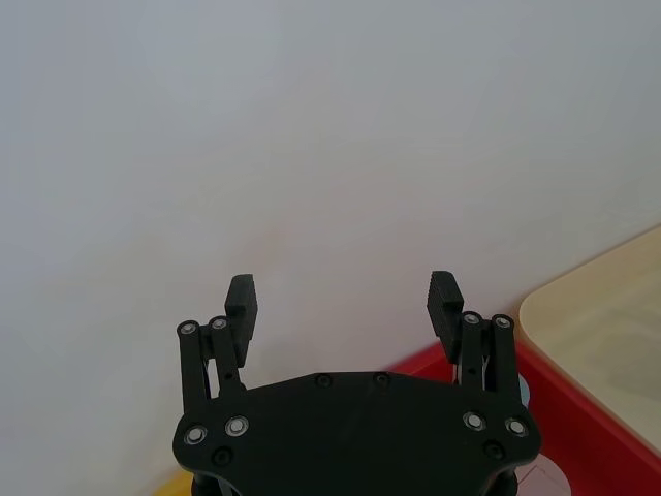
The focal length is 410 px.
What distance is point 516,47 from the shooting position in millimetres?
286

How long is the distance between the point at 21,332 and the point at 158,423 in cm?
13.1

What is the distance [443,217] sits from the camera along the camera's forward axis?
33.6cm

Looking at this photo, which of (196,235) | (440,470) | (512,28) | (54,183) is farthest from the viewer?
(512,28)

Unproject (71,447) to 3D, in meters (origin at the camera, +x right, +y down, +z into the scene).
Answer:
(-0.194, 0.149, 0.302)

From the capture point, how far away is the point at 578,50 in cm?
31.0

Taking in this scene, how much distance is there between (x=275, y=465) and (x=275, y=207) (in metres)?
0.187

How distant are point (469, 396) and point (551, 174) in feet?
1.049

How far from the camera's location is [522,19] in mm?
276

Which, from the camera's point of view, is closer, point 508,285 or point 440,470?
point 440,470

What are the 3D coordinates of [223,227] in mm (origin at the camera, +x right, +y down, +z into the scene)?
(-67, -13, 257)

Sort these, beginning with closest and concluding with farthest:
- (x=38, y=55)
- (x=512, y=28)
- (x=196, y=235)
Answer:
1. (x=38, y=55)
2. (x=196, y=235)
3. (x=512, y=28)

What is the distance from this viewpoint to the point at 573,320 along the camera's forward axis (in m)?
0.475

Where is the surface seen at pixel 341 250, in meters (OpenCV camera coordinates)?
(0.009, 0.001, 0.307)

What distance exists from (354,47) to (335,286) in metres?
0.171

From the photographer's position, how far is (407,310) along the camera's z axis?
14.70 inches

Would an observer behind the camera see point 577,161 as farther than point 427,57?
Yes

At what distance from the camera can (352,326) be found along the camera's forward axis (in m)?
0.351

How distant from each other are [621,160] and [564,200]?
2.88 inches

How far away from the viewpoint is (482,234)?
0.366 meters

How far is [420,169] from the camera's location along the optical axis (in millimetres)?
303

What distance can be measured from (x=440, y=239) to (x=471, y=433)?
10.15 inches

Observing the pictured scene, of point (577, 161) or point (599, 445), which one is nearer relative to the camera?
point (599, 445)
